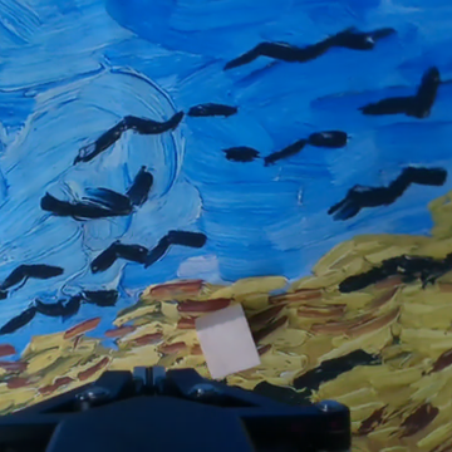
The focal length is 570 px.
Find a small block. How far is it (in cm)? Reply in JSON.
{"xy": [224, 330], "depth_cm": 32.3}
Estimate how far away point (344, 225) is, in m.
0.340
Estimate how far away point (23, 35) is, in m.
0.340
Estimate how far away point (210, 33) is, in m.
0.334
